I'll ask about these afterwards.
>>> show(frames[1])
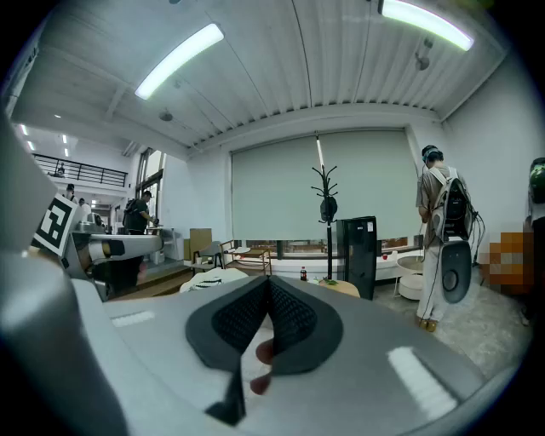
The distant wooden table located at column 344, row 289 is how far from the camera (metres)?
roughly 0.90 metres
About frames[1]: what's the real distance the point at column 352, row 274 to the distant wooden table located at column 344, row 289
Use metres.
roughly 0.41 metres
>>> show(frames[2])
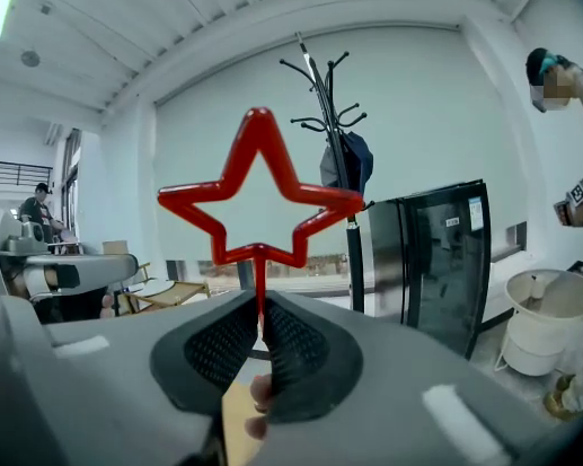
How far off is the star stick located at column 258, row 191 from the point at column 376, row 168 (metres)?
roughly 0.78 metres
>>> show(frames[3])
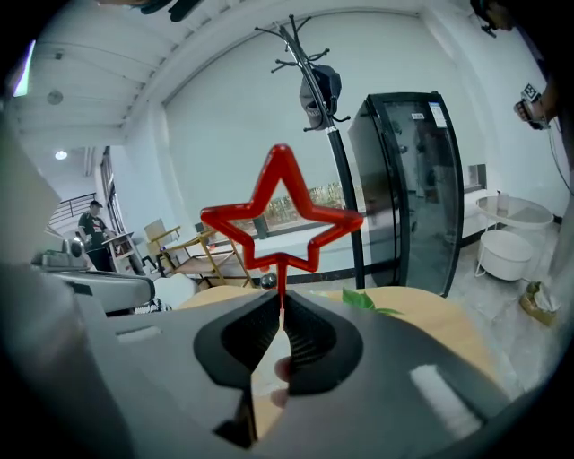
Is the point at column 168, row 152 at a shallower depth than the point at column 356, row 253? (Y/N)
N
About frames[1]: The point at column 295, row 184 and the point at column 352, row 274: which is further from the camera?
the point at column 295, row 184
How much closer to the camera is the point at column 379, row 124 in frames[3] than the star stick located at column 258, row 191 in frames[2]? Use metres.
0.80 metres
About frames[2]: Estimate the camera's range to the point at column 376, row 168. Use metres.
roughly 0.98 metres
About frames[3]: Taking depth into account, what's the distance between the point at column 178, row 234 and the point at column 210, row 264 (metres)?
roughly 0.55 metres
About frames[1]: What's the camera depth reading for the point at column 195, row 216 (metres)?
roughly 2.41 metres
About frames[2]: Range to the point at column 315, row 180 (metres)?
roughly 1.07 metres
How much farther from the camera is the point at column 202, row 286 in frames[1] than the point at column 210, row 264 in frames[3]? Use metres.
0.32 metres
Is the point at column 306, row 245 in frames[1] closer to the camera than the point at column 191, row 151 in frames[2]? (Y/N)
N
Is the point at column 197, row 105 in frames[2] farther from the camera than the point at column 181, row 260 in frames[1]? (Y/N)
N
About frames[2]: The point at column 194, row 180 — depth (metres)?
roughly 1.22 metres
